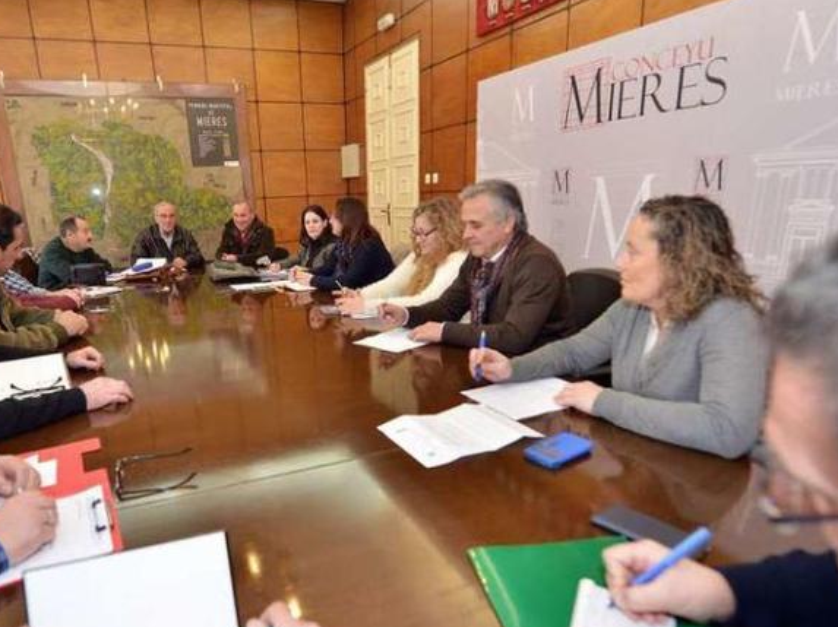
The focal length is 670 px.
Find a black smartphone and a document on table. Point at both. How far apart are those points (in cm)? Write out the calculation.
Black smartphone: at (638, 525), depth ~ 76.1 cm
Document on table: at (60, 550), depth ~ 76.8 cm
Offset in the image plane ~ 65.6 cm
Depth offset = 76.8 - 76.1 = 0.7 cm
Distance = sqrt(offset in the image plane**2 + depth offset**2) = sqrt(65.6**2 + 0.7**2) = 65.6 cm
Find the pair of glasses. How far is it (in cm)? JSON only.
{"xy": [803, 502], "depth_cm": 46.2}
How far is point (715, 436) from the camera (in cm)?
93.8
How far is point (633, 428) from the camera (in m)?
1.006
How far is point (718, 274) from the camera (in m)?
1.072
